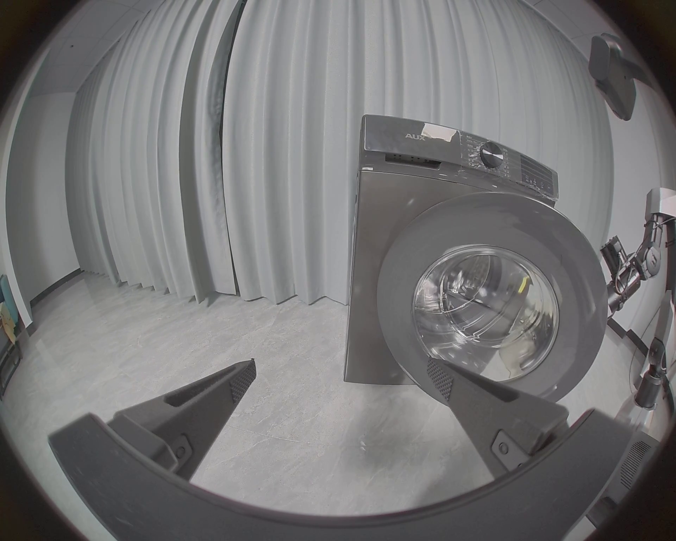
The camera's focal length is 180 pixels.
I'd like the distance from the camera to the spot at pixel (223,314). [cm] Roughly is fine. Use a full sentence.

As far as I can tell, the spot at pixel (223,314) is 97 centimeters from the camera.

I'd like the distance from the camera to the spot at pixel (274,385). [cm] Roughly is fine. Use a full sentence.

As far as I can tell, the spot at pixel (274,385) is 61 centimeters from the camera.

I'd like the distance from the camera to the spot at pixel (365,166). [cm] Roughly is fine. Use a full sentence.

As far as I can tell, the spot at pixel (365,166) is 35 centimeters from the camera.

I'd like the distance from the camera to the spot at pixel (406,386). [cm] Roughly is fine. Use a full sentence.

As far as I can tell, the spot at pixel (406,386) is 62 centimeters from the camera.

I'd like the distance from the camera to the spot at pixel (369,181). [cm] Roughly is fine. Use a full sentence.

As far as I can tell, the spot at pixel (369,181) is 36 centimeters from the camera.

